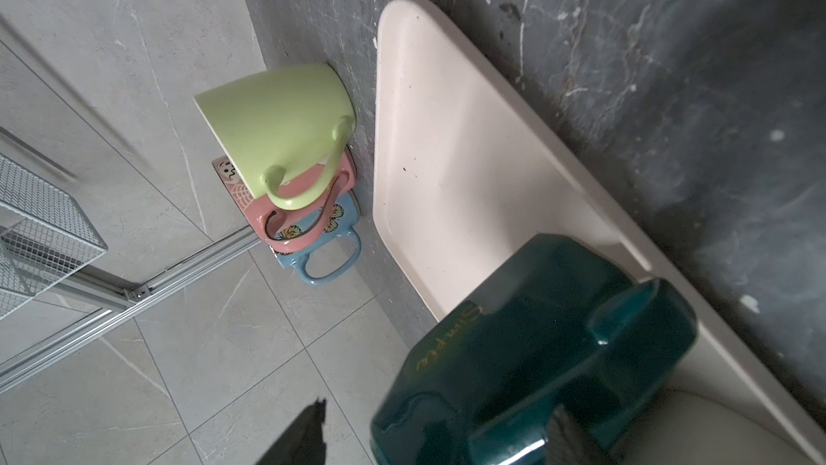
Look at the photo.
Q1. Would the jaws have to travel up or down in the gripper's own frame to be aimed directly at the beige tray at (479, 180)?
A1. up

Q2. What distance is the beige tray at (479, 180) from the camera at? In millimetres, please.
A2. 194

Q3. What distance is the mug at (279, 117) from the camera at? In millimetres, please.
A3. 261

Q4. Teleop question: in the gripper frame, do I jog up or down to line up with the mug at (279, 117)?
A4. up

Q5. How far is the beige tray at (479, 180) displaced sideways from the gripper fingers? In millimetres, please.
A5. right by 21

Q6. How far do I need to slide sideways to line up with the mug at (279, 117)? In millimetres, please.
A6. left by 121

